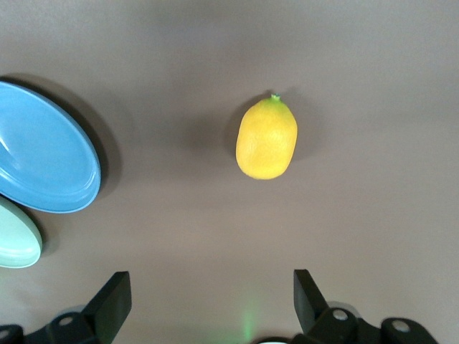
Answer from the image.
[request] Exercise: find the lateral displacement from the fingertips to the lemon at (267, 139). I need it in meters. Answer in JSON. Use signs: + is right.
[reply] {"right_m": 0.05}
[request] Locate a blue plate with one point. Answer in JSON.
[reply] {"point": [42, 150]}
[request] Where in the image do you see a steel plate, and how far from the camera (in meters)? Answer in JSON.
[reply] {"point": null, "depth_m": null}
